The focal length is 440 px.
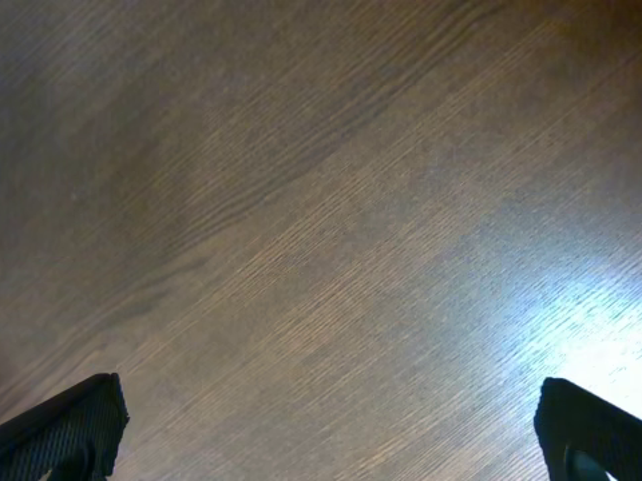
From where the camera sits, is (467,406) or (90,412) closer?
(90,412)

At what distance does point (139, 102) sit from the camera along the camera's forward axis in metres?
0.310

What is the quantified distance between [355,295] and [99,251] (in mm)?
187

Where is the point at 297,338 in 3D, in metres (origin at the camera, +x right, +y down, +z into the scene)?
(-0.016, 0.069, 0.306)

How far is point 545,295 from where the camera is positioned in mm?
293

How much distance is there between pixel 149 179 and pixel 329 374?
189 millimetres

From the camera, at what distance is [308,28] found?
0.300m

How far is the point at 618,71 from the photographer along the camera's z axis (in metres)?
0.285

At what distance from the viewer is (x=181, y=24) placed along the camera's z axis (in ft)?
1.007

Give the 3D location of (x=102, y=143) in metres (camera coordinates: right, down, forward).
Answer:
(-0.158, -0.070, 0.313)

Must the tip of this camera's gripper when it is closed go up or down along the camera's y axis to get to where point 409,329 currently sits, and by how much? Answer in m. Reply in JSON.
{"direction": "down", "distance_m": 0.027}

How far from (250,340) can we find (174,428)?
0.285 feet

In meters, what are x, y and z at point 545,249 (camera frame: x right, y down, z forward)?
(0.152, 0.006, 0.292)

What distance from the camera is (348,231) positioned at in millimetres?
302

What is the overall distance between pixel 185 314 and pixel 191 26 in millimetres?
205

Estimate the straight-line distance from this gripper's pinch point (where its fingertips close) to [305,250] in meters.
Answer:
0.212

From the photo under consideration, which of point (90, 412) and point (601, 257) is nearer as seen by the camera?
point (90, 412)

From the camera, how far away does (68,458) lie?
0.258ft

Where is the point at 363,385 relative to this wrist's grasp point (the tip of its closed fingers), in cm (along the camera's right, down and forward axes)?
(2.9, 6.7, 20.9)

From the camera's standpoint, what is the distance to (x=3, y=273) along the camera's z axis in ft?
1.055

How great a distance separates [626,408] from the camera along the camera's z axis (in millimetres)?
291

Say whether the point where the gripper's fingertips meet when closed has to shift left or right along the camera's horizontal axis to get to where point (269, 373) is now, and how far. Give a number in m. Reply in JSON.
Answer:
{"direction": "left", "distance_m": 0.037}

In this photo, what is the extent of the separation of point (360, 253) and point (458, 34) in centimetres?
16.4

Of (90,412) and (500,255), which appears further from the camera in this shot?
(500,255)

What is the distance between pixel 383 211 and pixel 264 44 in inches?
5.65
